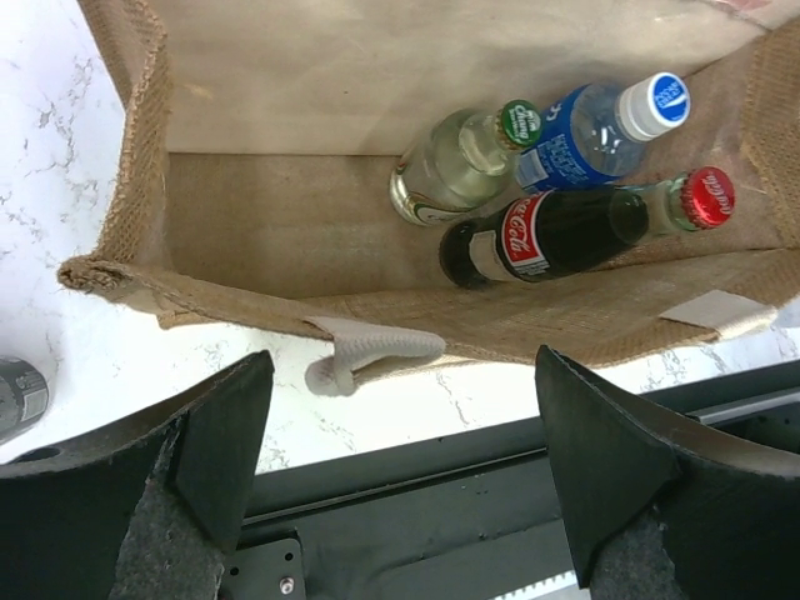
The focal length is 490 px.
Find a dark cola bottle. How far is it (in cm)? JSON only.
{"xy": [551, 234], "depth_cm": 29.1}
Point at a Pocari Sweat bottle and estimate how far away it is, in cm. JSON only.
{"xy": [598, 130], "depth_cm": 28.5}
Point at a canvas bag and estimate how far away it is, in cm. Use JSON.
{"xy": [245, 228], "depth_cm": 37.8}
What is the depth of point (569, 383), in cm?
11.8
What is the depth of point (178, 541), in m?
0.09
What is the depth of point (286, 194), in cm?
39.0
